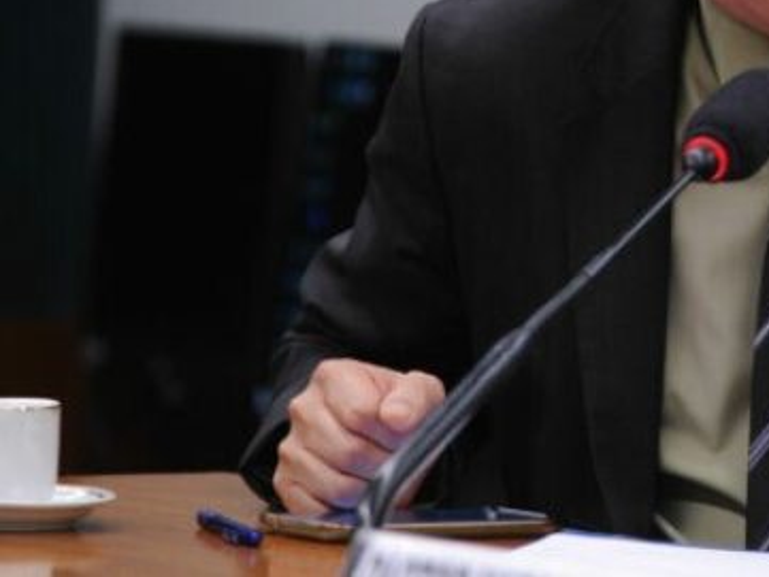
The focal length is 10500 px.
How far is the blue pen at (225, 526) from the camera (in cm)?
483.7
